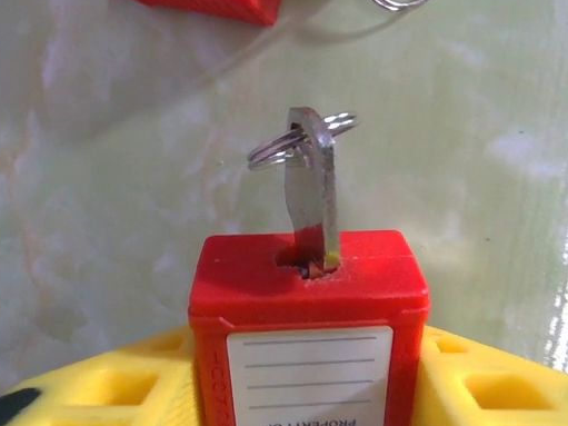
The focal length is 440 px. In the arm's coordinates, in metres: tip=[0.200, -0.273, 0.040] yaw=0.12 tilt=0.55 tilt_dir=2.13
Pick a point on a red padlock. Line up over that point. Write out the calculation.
Red padlock: at (309, 362)
Where the gripper would land: (308, 319)
Offset right in the image ≈ 0.006 m
Offset up in the image ≈ 0.000 m
Image right, in the arm's axes = (cos(yaw), sin(yaw)) = (cos(0.12), sin(0.12)) = (0.993, 0.120)
Image up, in the arm's axes = (-sin(yaw), cos(yaw)) = (-0.120, 0.993)
Move = offset right * image right + offset up * image up = 0.006 * (0.993, 0.120) + 0.000 * (-0.120, 0.993) = (0.006, 0.001) m
Target = tip + move = (0.200, -0.273) + (0.006, 0.001) = (0.206, -0.272) m
Distance to move = sqrt(0.006^2 + 0.001^2) = 0.006 m
Already lined up (within 0.02 m)? 0.006 < 0.02, so yes
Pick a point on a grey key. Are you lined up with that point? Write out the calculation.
Grey key: at (310, 195)
Where the gripper would land: (308, 319)
Offset right in the image ≈ 0.005 m
Offset up in the image ≈ 0.029 m
Image right, in the arm's axes = (cos(yaw), sin(yaw)) = (cos(0.12), sin(0.12)) = (0.993, 0.120)
Image up, in the arm's axes = (-sin(yaw), cos(yaw)) = (-0.120, 0.993)
Move = offset right * image right + offset up * image up = 0.005 * (0.993, 0.120) + 0.029 * (-0.120, 0.993) = (0.001, 0.029) m
Target = tip + move = (0.200, -0.273) + (0.001, 0.029) = (0.201, -0.244) m
Distance to move = sqrt(0.001^2 + 0.029^2) = 0.029 m
Lined up (within 0.02 m)? 0.029 >= 0.02, so no
